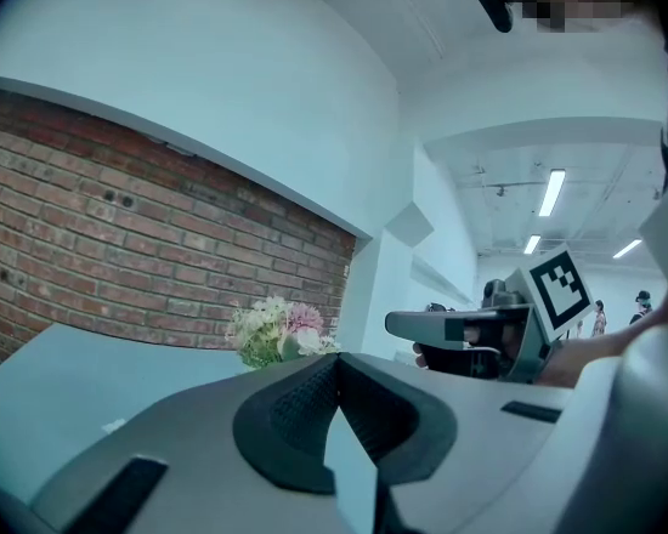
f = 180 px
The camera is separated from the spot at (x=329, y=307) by one hundred one centimetres.
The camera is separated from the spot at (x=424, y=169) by one hundred two centimetres.
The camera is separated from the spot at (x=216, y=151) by forty-six centimetres.
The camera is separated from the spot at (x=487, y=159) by one hundred eighty-one centimetres.
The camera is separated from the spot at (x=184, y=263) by fifty-three centimetres.
